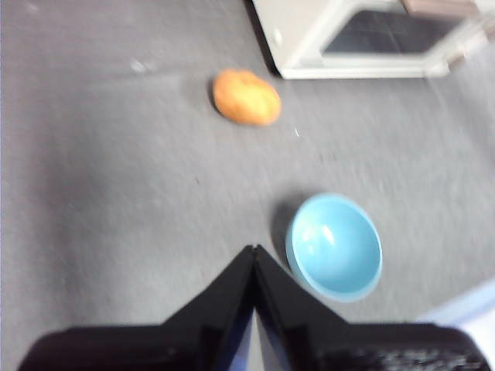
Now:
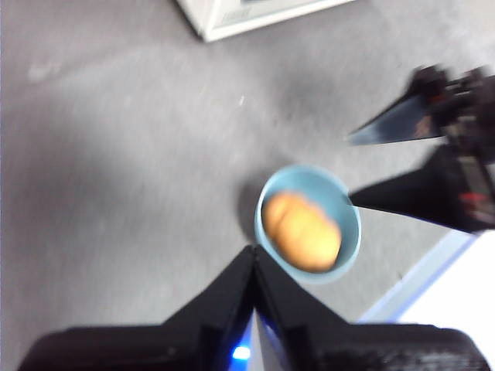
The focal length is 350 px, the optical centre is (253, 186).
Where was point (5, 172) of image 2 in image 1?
[94, 137]
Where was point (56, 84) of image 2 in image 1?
[151, 80]
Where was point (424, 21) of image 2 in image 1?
[472, 108]
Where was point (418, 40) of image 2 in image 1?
[463, 123]
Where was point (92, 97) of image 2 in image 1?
[177, 97]
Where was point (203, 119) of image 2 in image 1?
[261, 139]
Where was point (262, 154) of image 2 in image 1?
[304, 181]
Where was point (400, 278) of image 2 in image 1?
hidden
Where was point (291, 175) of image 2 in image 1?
[328, 204]
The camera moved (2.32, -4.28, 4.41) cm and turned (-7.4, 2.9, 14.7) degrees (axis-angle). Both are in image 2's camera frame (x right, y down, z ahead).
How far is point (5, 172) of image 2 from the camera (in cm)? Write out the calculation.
Match in image 1: (94, 137)
Lens distortion: small
With the camera's turn undone = (94, 137) rotated by (7.4, -2.9, -14.7) degrees = (55, 135)
Shift in x = 55 - 5 = 50 px
Pixels from centre = 55 - 253 = -198 px
Depth = (focal length * move right - pixels from centre * move ahead) / shift = (350 * 2.32 - (-198) * 4.41) / 50 = (812 - (-873.18)) / 50 = 1685.18 / 50 = 33.7 cm
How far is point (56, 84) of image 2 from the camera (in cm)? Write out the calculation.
Match in image 1: (151, 80)
Lens distortion: small
With the camera's turn undone = (151, 80) rotated by (7.4, -2.9, -14.7) degrees = (95, 61)
Shift in x = 95 - 56 = 39 px
Pixels from centre = 95 - 253 = -158 px
Depth = (focal length * move right - pixels from centre * move ahead) / shift = (350 * 2.32 - (-158) * 4.41) / 39 = (812 - (-696.78)) / 39 = 1508.78 / 39 = 38.7 cm
